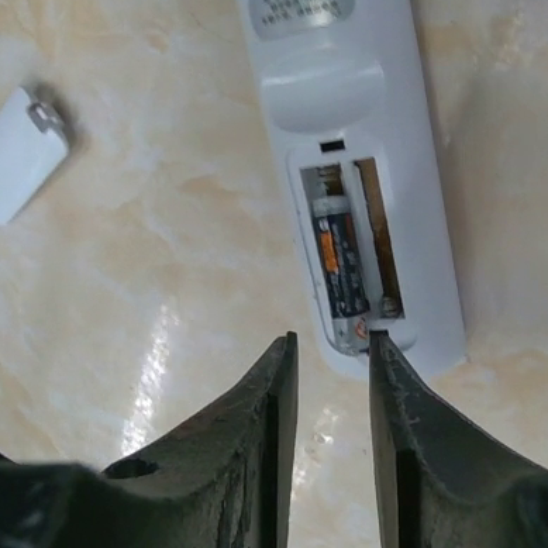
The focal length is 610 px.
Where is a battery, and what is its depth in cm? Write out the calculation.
Pixel: (330, 207)
Edges: (329, 195), (356, 353)
Size in the image = √((356 − 329)² + (353 − 195)²) = 160 px
Actual size ≈ 4.6 cm
Distance from the camera = focal length × actual size / size in the image = 610 × 4.6 / 160 = 17.5 cm
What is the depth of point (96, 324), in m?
0.237
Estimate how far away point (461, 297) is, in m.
0.182
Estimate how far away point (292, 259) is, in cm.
19.7
